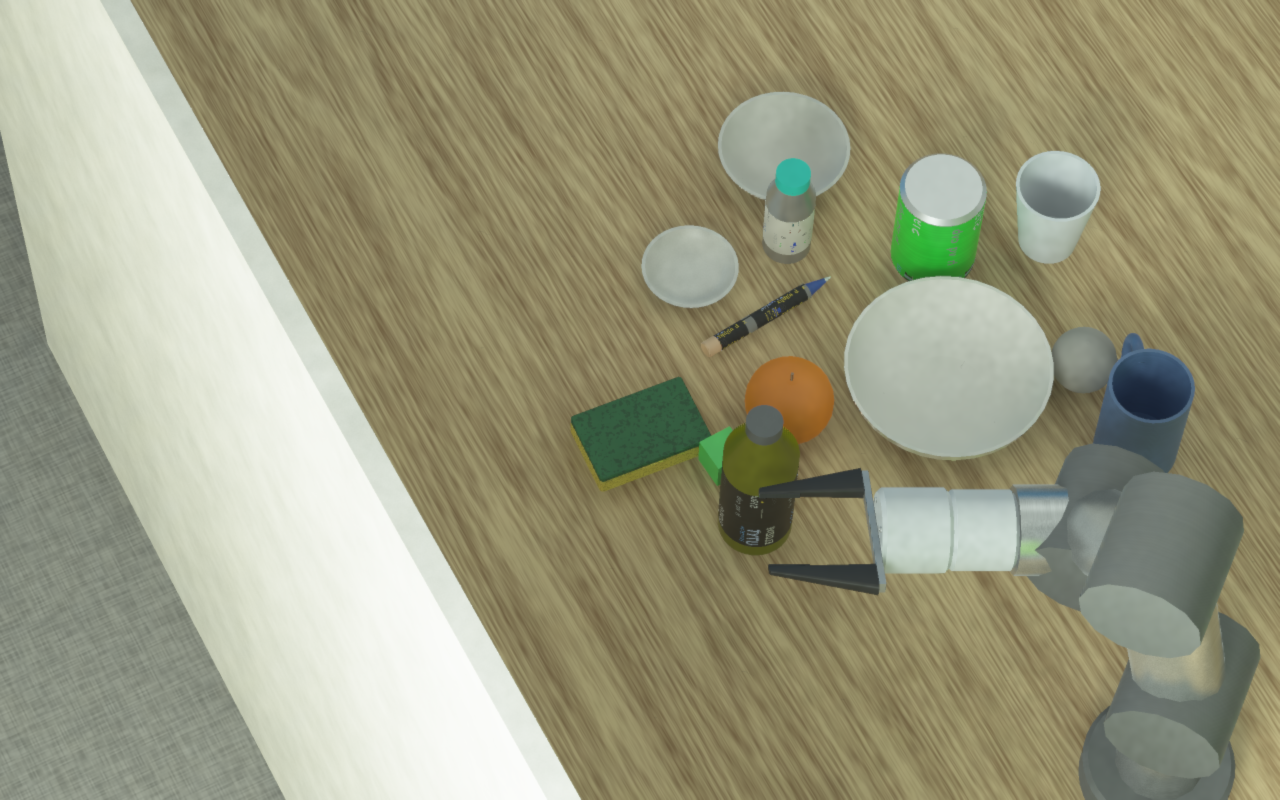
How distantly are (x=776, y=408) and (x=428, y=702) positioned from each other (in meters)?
0.529

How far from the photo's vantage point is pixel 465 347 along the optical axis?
3280 millimetres

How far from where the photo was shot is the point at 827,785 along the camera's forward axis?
3.081 meters

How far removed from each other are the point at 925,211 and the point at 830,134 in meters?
0.182

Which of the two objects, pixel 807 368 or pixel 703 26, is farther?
pixel 703 26

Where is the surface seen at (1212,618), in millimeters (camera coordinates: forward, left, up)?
(2834, -425, -162)

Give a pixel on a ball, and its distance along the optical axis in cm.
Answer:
[1083, 359], 322.5 cm

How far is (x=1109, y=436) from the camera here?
3.187 m

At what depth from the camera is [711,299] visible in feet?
10.812

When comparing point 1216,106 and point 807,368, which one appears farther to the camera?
point 1216,106

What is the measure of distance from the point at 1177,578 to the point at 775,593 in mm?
501

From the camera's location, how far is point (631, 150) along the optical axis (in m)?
3.385

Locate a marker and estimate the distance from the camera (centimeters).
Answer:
(761, 317), 328.5 centimeters

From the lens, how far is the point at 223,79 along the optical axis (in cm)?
341.5

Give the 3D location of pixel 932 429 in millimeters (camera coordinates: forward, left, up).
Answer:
(3244, -249, -25)

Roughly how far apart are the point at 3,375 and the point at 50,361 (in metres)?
0.051

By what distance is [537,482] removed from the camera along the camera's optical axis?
10.548 feet

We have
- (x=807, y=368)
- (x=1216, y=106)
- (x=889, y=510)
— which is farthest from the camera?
(x=1216, y=106)

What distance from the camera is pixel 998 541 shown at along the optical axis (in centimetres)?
299.3
